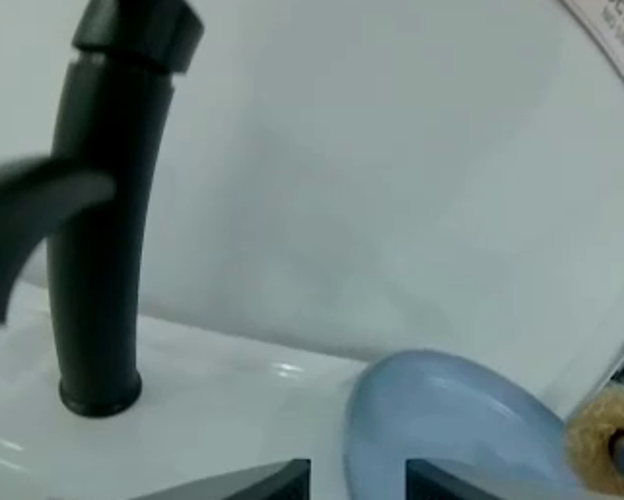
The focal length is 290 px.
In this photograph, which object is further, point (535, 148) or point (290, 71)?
point (535, 148)

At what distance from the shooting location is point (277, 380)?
0.639ft

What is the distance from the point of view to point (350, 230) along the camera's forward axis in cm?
22.6

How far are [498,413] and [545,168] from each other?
0.23 metres

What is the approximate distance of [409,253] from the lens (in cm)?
23.5

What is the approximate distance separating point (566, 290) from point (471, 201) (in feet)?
0.58

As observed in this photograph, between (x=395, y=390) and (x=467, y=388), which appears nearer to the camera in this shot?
(x=395, y=390)

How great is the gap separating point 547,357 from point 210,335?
1.276 ft

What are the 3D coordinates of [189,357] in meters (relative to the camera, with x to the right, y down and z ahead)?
(-0.084, 0.068, 0.186)

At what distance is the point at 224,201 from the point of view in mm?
210

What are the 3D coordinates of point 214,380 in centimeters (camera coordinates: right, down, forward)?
(-6.6, 8.2, 17.7)

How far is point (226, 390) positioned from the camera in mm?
174

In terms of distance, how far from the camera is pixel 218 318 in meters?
0.23

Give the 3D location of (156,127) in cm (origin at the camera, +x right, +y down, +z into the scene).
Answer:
(-6.0, -4.8, 11.0)

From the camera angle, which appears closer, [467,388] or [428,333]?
[467,388]

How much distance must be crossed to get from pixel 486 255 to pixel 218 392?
247 millimetres

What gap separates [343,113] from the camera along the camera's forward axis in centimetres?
20.1

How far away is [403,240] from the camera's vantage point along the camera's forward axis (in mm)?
232

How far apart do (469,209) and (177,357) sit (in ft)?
0.82

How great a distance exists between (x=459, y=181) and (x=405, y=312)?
0.12 meters

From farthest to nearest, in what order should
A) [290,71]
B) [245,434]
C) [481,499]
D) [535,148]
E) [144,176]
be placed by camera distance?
[535,148], [290,71], [245,434], [144,176], [481,499]

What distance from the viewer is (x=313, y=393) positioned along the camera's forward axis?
0.20 m

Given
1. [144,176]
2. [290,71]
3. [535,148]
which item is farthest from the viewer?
[535,148]
